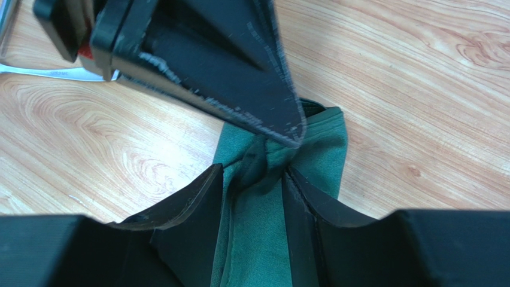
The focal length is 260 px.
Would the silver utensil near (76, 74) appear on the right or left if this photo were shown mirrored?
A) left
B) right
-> B) right
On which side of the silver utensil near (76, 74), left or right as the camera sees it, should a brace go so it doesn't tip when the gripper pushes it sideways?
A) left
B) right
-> A) left
